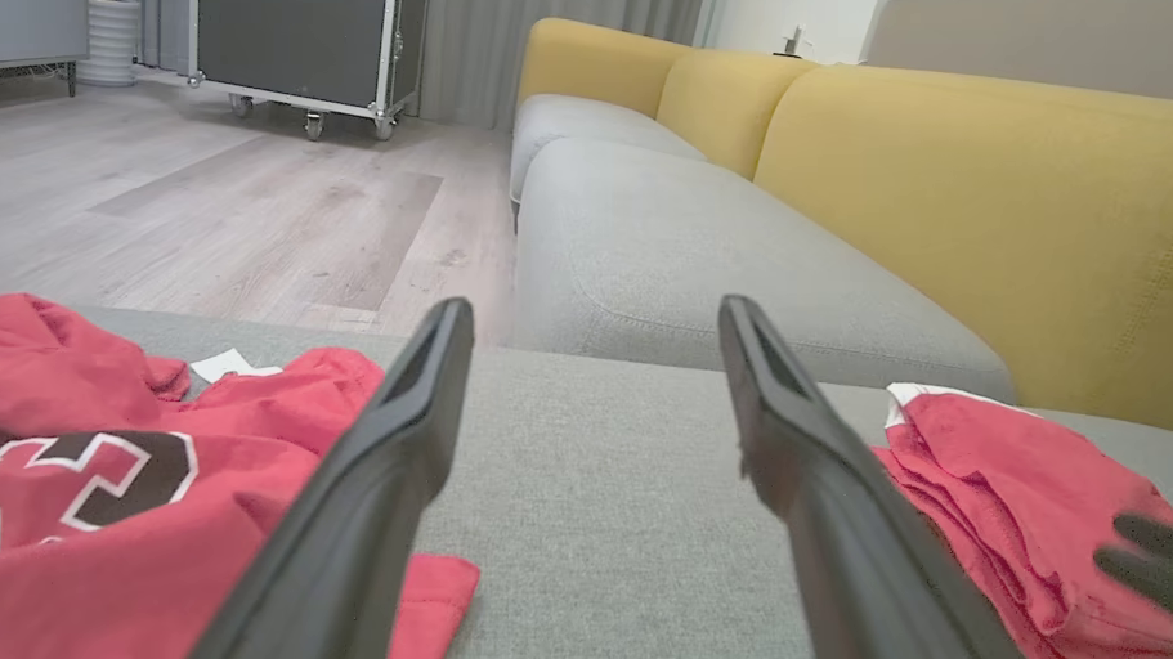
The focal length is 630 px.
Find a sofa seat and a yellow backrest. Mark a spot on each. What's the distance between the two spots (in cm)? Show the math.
Sofa seat: pixel (650, 234), depth ≈ 83.2 cm
Yellow backrest: pixel (1126, 228), depth ≈ 68.7 cm
Offset in the image plane ≈ 51.9 cm
Depth offset = 83.2 - 68.7 = 14.5 cm
Straight-line distance = sqrt(offset in the image plane^2 + depth offset^2) = sqrt(51.9^2 + 14.5^2) = 53.9 cm
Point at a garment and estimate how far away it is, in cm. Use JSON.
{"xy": [27, 518], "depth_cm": 18.2}
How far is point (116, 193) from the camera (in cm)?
153.3
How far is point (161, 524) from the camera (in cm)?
16.2
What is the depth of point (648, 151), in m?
1.58
